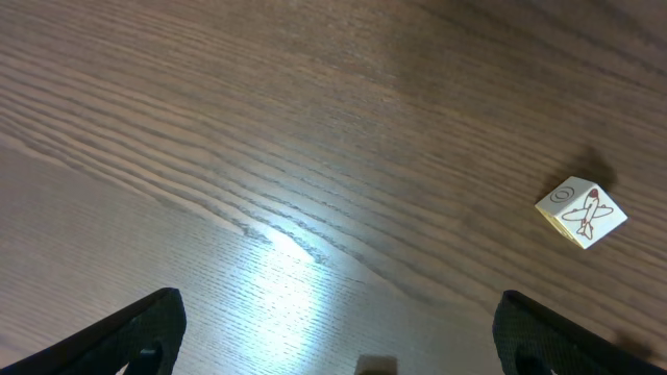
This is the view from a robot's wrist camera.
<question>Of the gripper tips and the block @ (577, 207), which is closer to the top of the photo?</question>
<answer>the block @ (577, 207)</answer>
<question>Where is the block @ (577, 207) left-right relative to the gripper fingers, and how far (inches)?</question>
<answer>5.8 inches to the right</answer>
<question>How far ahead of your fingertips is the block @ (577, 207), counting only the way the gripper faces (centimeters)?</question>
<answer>approximately 10.7 centimeters</answer>
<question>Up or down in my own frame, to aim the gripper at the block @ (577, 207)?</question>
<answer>down</answer>
